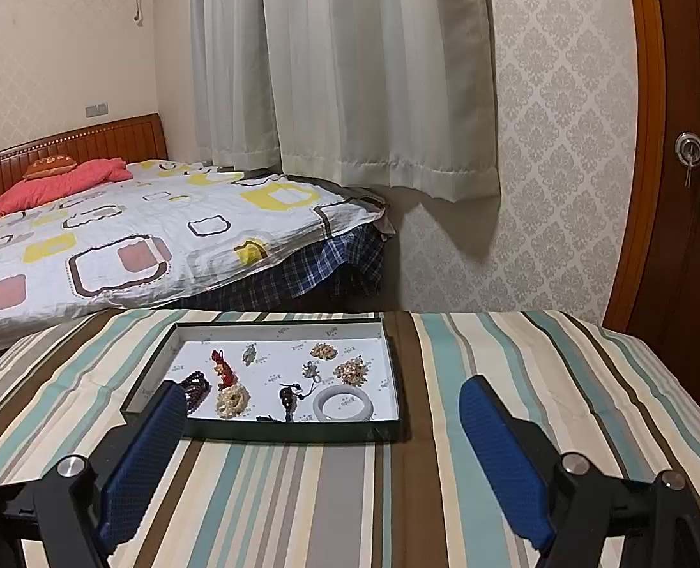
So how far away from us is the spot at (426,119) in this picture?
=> 873 mm.
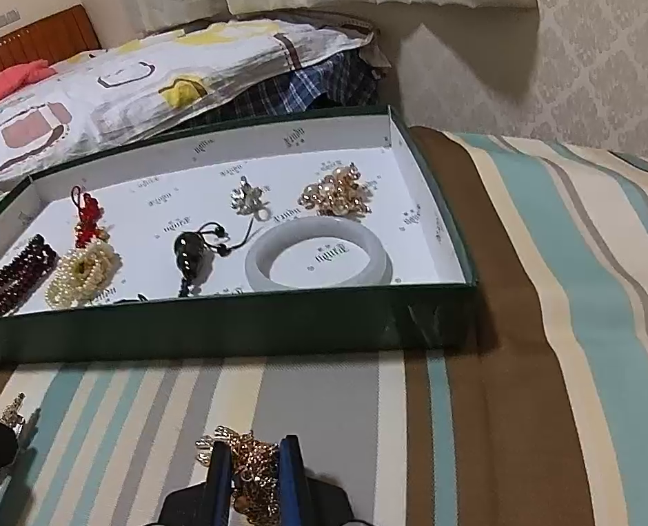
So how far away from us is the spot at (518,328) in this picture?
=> 168 mm.
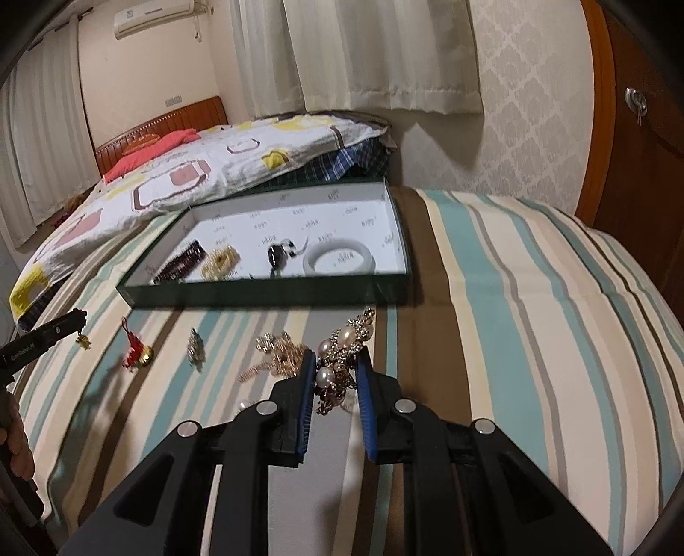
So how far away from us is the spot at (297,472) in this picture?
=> 125 mm.
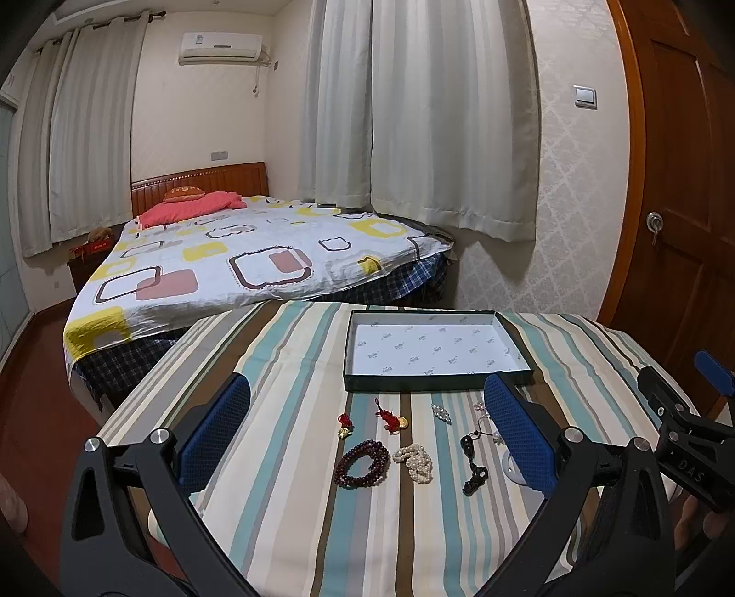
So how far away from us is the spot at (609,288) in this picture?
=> 727 mm.
